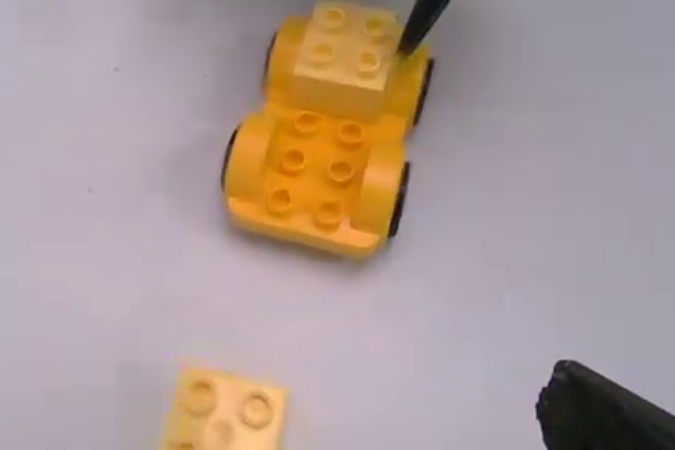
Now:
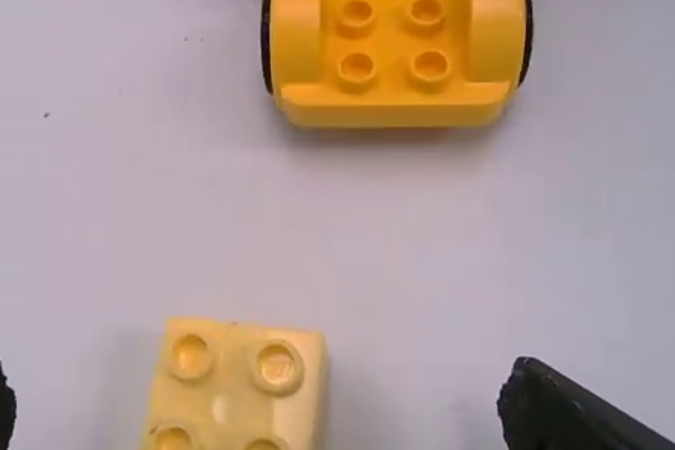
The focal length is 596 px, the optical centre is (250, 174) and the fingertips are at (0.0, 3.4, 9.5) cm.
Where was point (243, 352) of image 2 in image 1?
[235, 397]
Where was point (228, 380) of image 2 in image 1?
[224, 415]
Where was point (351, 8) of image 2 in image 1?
[290, 154]
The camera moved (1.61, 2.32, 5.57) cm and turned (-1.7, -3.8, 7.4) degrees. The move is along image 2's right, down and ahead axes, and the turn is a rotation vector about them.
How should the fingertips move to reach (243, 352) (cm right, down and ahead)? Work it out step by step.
Match in image 1: (235, 397)
Lens distortion: small
Without the rotation = (235, 397) rotated by (1.7, 3.8, -7.4) degrees = (302, 375)
Shift in x = 302 − 243 = 59 px
Pixels from centre = 302 − 250 = 52 px
Depth = (focal length × move right − pixels from centre × move ahead) ÷ shift = (596 × 1.61 − 52 × 5.57) ÷ 59 = (959.56 − 289.64) ÷ 59 = 669.92 ÷ 59 = 11.4 cm
Right of the camera = (x − centre x) × depth ÷ focal length = (243 − 250) × 11.4 ÷ 596 = -0.1 cm
Down from the camera = (y − centre y) × depth ÷ focal length = (352 − 174) × 11.4 ÷ 596 = 3.4 cm
From the fingertips = (right, down, depth) − fingertips = (-0.1, 3.4, 11.4) − (0.0, 3.4, 9.5) = (-0.1, 0.0, 1.9) cm
Between the fingers? no
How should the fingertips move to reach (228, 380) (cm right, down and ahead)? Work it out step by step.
Match in image 1: (224, 415)
Lens distortion: small
Without the rotation = (224, 415) rotated by (1.7, 3.8, -7.4) degrees = (293, 394)
Shift in x = 293 − 228 = 65 px
Pixels from centre = 293 − 250 = 43 px
Depth = (focal length × move right − pixels from centre × move ahead) ÷ shift = (596 × 1.61 − 43 × 5.57) ÷ 65 = (959.56 − 239.51) ÷ 65 = 720.05 ÷ 65 = 11.1 cm
Right of the camera = (x − centre x) × depth ÷ focal length = (228 − 250) × 11.1 ÷ 596 = -0.4 cm
Down from the camera = (y − centre y) × depth ÷ focal length = (380 − 174) × 11.1 ÷ 596 = 3.8 cm
From the fingertips = (right, down, depth) − fingertips = (-0.4, 3.8, 11.1) − (0.0, 3.4, 9.5) = (-0.4, 0.4, 1.6) cm
Between the fingers? maybe
